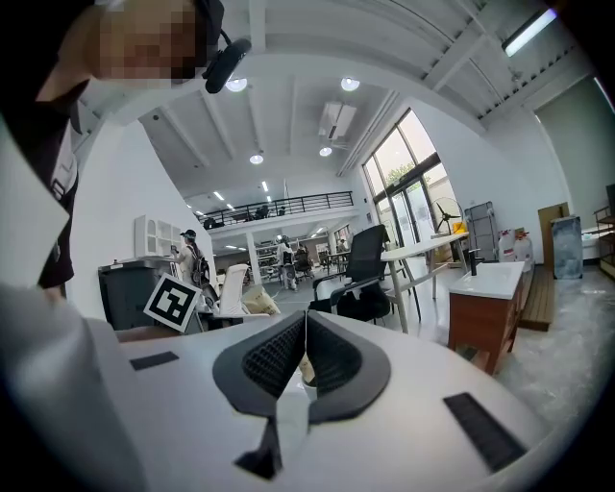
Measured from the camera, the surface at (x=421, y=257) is 12.1 feet away.
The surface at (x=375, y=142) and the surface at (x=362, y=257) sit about 17.9 feet from each other.
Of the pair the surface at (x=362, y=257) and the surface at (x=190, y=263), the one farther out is the surface at (x=190, y=263).
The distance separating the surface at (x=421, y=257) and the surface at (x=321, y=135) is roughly 18.8 feet.
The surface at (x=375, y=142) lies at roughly 14.6 feet from the camera.
